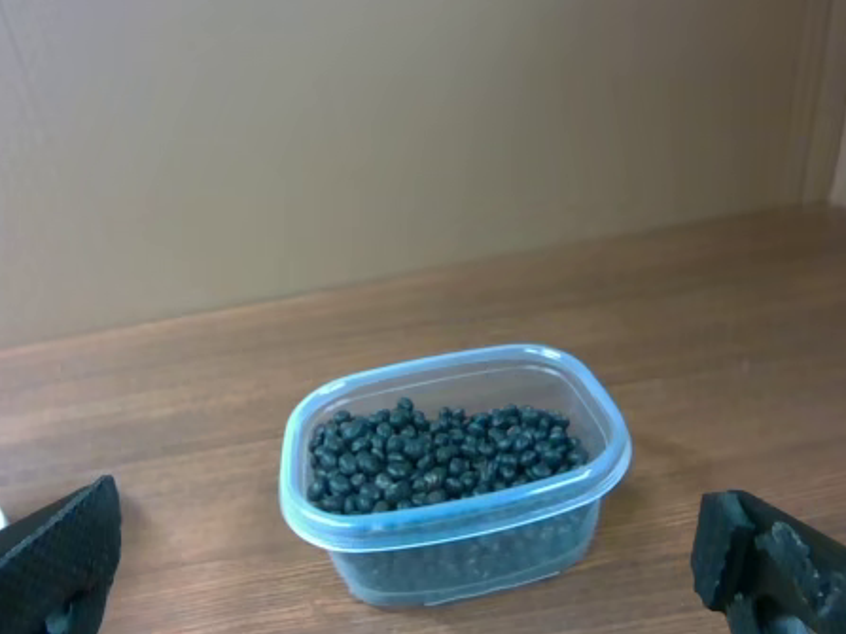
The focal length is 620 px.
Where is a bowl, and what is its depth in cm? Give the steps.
Pixel: (447, 551)
Endpoints: (282, 514), (629, 436)
Size in pixels = √((629 − 282)² + (514 − 436)²) = 356 px
True size ≈ 15.5 cm
Distance = focal length × true size / size in pixels = 620 × 15.5 / 356 = 27.0 cm
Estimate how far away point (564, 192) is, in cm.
62.6
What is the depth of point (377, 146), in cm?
58.1
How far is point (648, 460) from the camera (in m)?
0.354
